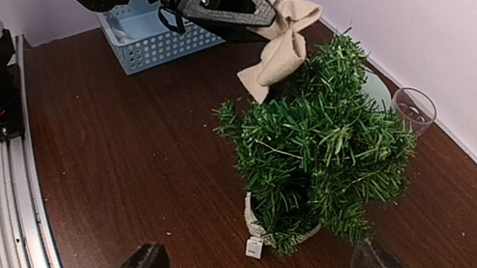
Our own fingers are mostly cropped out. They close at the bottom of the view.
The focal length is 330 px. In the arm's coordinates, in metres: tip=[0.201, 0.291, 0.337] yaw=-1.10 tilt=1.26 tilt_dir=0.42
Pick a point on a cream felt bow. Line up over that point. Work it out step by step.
Cream felt bow: pixel (283, 54)
Spot straight below the gripper: below the picture
Gap right in the picture ≈ 0.029 m
Gap up in the picture ≈ 0.183 m
Picture right, in the arm's axes = (cos(yaw), sin(yaw)) = (cos(-1.10), sin(-1.10)) = (0.454, -0.891)
Picture up, in the arm's axes = (-sin(yaw), cos(yaw)) = (0.891, 0.454)
Move = gap right × picture right + gap up × picture up = 0.029 × (0.454, -0.891) + 0.183 × (0.891, 0.454) = (0.176, 0.057) m
Goal = tip + move = (0.201, 0.291) + (0.176, 0.057) = (0.377, 0.348) m
Length of the move = √(0.176² + 0.057²) = 0.185 m
Lined up before moving (within 0.02 m)? 0.185 ≥ 0.02, so no
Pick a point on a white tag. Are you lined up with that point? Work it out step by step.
White tag: pixel (255, 254)
Spot straight below the gripper: below the picture
Gap right in the picture ≈ 0.035 m
Gap up in the picture ≈ 0.104 m
Picture right, in the arm's axes = (cos(yaw), sin(yaw)) = (cos(-1.10), sin(-1.10)) = (0.454, -0.891)
Picture up, in the arm's axes = (-sin(yaw), cos(yaw)) = (0.891, 0.454)
Move = gap right × picture right + gap up × picture up = 0.035 × (0.454, -0.891) + 0.104 × (0.891, 0.454) = (0.109, 0.016) m
Goal = tip + move = (0.201, 0.291) + (0.109, 0.016) = (0.310, 0.307) m
Length of the move = √(0.109² + 0.016²) = 0.110 m
Lined up (within 0.02 m)? 0.110 ≥ 0.02, so no
